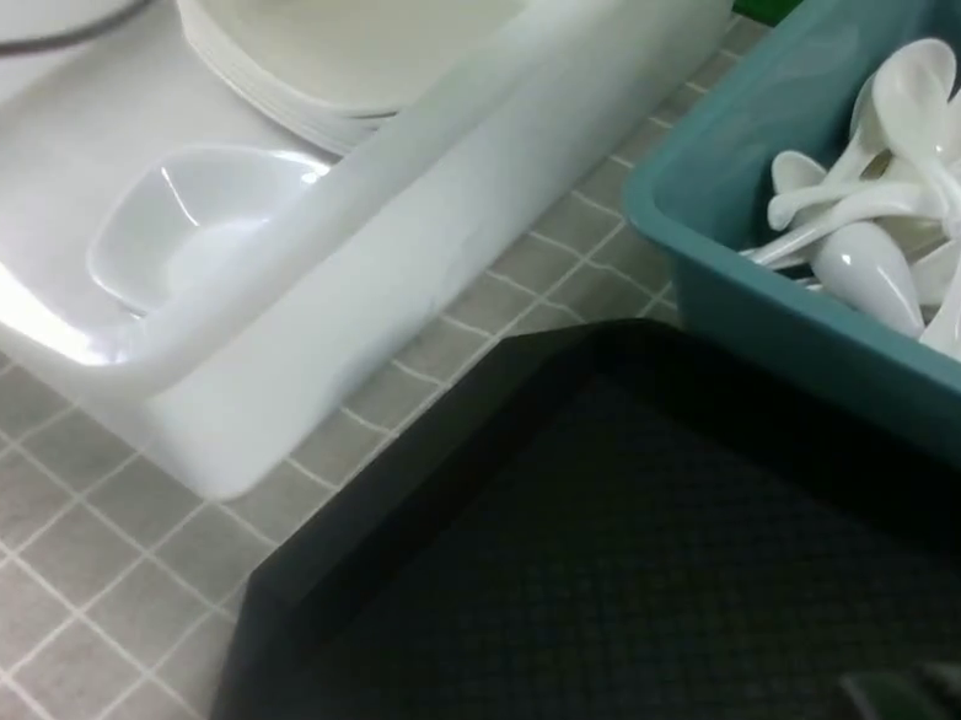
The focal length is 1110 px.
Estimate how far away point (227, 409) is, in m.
0.467
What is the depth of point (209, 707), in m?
0.464
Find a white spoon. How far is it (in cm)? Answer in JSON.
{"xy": [863, 268], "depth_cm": 53.3}
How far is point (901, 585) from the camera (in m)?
0.480
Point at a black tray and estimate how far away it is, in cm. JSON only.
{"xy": [557, 624], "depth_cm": 47.7}
